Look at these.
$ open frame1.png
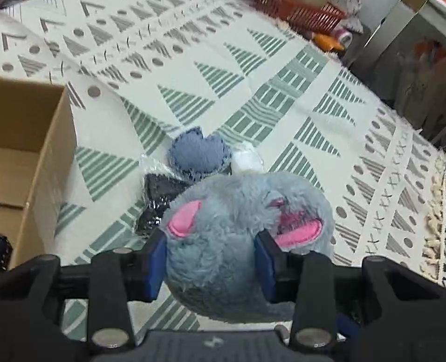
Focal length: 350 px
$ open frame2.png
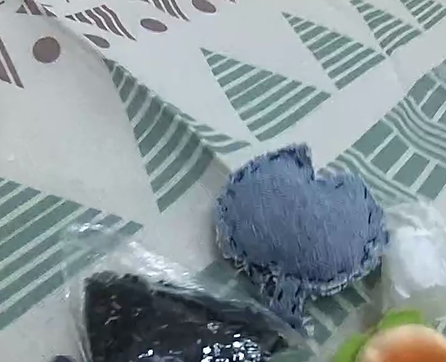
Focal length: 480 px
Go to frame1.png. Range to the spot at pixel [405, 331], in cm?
5.9

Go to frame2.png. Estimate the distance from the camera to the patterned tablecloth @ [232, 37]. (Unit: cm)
28.4

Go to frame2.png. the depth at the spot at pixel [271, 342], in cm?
14.3

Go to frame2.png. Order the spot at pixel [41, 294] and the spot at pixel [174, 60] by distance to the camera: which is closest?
spot at pixel [41, 294]

